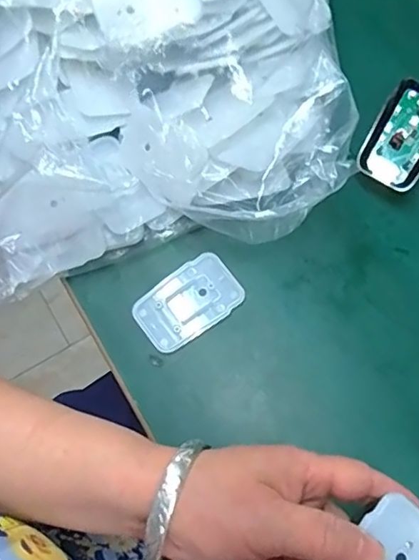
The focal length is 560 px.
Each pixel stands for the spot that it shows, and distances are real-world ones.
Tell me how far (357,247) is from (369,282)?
0.03 m

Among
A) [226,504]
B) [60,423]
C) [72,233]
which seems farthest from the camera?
[72,233]

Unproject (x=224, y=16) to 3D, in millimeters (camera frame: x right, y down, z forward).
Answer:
(12, -180, 402)

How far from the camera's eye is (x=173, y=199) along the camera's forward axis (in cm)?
35.6

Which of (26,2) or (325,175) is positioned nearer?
(325,175)

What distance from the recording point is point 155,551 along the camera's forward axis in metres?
0.24

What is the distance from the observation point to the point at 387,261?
1.241ft

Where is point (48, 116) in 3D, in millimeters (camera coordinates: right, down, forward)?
(-99, -100, 364)

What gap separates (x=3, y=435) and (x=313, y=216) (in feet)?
0.79

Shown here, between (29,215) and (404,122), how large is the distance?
26.1cm

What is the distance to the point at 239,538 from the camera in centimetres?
22.7

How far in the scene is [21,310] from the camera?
3.785ft

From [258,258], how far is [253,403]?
100mm

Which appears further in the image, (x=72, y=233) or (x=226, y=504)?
(x=72, y=233)

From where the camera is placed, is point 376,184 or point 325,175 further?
point 376,184

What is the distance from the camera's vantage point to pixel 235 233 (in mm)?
371

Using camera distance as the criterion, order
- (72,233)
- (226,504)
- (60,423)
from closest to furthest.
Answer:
1. (226,504)
2. (60,423)
3. (72,233)

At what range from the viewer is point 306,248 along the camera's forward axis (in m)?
0.39

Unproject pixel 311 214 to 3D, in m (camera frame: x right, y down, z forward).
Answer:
(0.073, -0.045, 0.392)

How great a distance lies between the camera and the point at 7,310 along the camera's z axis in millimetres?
1155

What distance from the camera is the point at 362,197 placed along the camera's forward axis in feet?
1.29

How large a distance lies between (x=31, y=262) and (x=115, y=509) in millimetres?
182

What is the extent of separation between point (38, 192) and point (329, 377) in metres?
0.23
